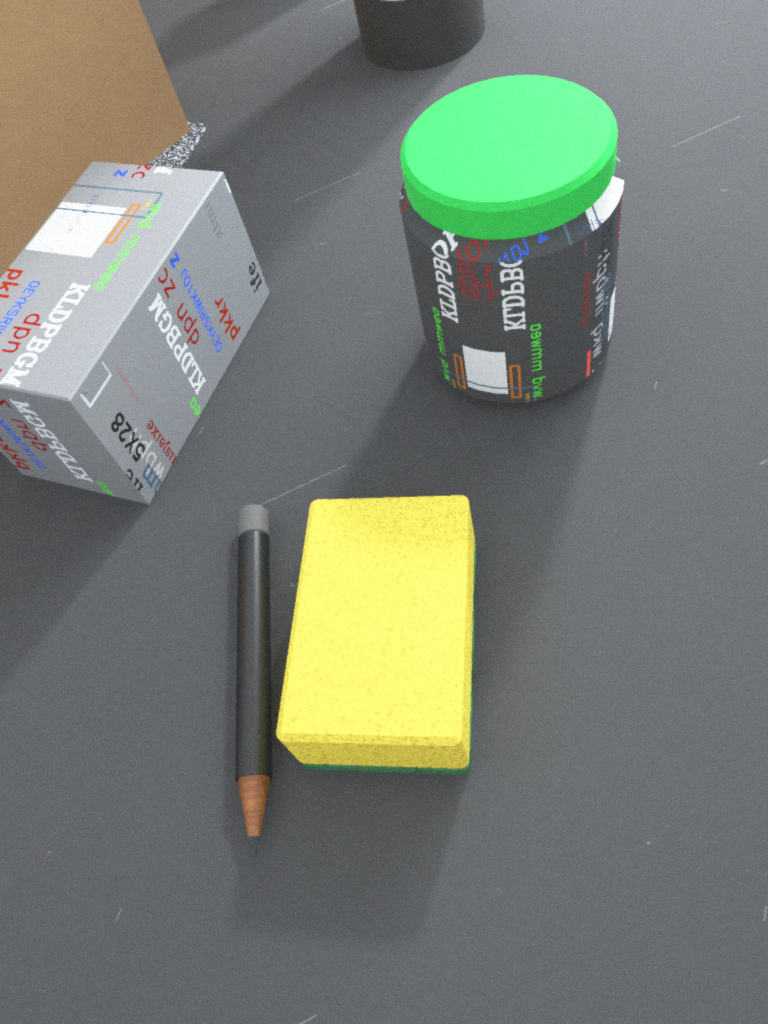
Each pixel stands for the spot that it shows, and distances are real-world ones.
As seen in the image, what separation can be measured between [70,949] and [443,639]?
0.153m

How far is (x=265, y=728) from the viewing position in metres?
0.277

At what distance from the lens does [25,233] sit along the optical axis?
450mm

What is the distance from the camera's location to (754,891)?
236 mm

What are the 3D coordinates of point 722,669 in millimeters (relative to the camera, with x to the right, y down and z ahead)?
(111, 52, 271)

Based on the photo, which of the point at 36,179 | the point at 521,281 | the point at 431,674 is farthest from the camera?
the point at 36,179

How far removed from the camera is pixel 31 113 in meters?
0.421

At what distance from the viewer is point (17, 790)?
291 mm

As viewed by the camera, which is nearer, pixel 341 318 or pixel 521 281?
pixel 521 281

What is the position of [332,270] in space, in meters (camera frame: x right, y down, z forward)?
(-0.025, -0.119, 0.408)

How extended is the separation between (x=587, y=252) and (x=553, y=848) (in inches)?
7.64

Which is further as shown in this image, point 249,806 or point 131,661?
point 131,661

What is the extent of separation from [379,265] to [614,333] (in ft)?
0.397

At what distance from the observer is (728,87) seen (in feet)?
1.410

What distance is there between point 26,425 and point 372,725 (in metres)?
0.185

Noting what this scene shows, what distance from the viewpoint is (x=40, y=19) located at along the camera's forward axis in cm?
40.3

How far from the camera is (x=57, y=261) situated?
336mm
